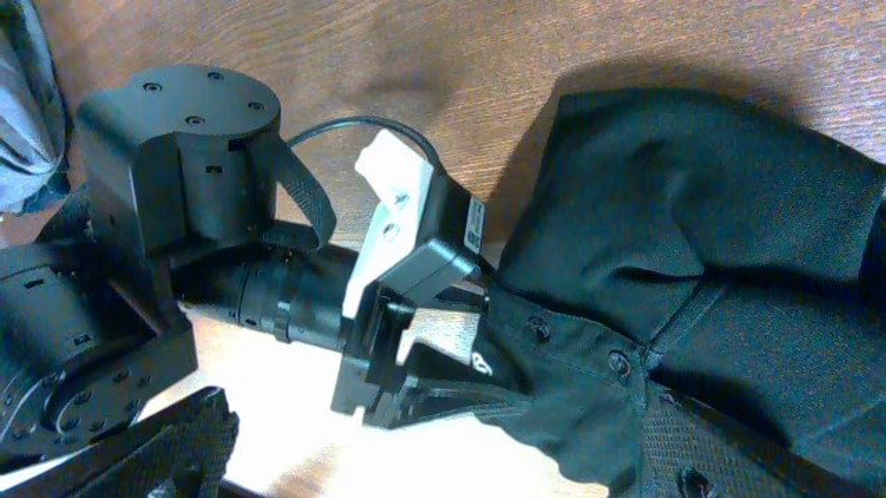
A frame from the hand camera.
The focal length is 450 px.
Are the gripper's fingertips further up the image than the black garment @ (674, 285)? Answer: No.
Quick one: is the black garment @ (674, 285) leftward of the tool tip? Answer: No.
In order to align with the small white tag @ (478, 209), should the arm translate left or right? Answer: Right!
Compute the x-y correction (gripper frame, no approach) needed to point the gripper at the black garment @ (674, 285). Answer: Shift 98 mm to the right and 21 mm down.
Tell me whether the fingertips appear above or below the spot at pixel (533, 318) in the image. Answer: In the image, the fingertips are below the spot at pixel (533, 318).
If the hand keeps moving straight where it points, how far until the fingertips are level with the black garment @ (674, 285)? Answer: The black garment @ (674, 285): 92 mm.
